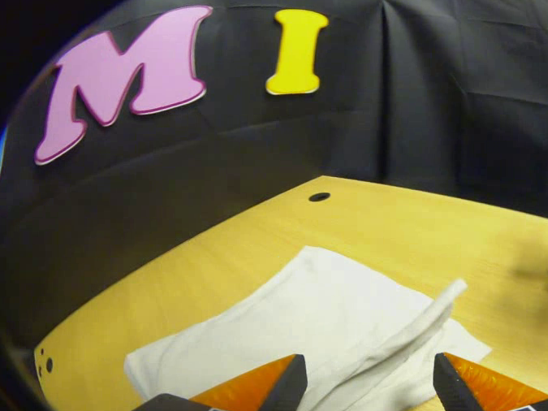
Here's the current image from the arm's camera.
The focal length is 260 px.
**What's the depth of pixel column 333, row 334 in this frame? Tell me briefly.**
Depth: 8.5 inches.

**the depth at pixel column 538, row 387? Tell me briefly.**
Somewhere near 2.8 inches.

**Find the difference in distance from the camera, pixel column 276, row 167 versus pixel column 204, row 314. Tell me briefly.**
Around 11.1 inches deeper.

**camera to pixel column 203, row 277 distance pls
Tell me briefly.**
Approximately 15.5 inches.

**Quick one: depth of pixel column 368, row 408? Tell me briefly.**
5.2 inches.

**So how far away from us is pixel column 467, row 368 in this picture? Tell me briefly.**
2.8 inches.

